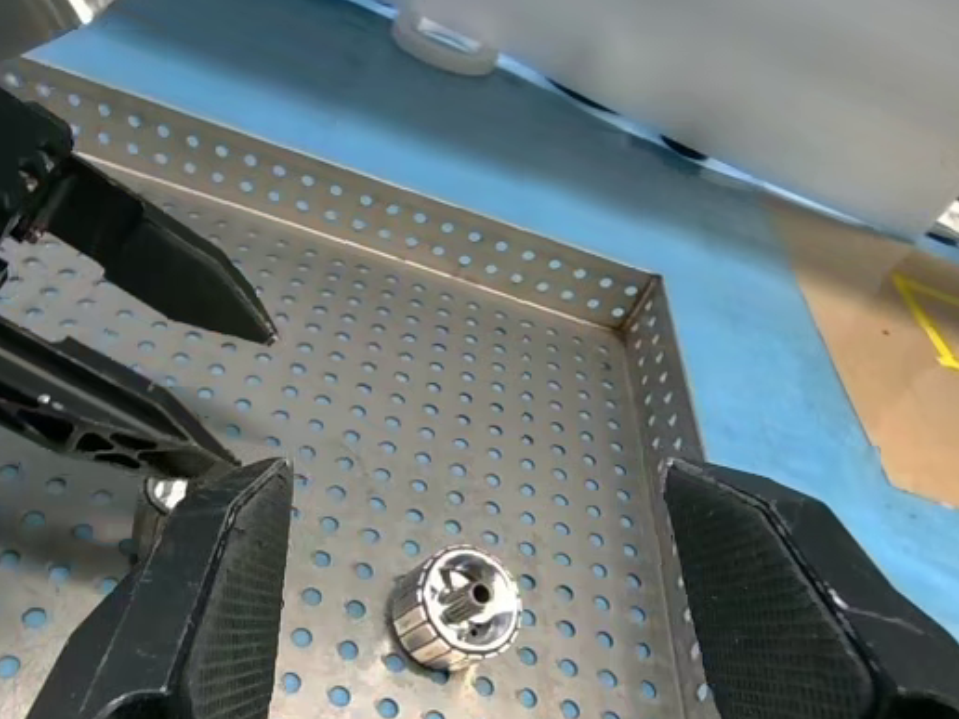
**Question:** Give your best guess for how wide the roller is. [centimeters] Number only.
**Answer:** 4.1

